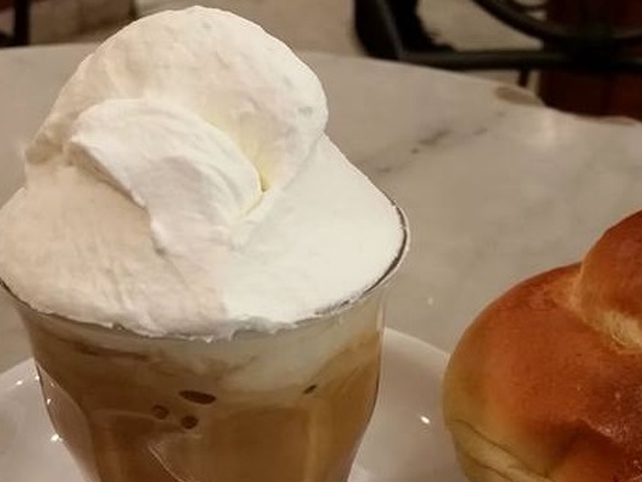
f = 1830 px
the rim of glass located at (242, 332) longest visible dimension: 7.0 centimeters.
the whipped cream topping located at (190, 190) width estimate: 7.0 centimeters.
depth of the glass of iced coffee located at (201, 302): 33.8 centimeters.
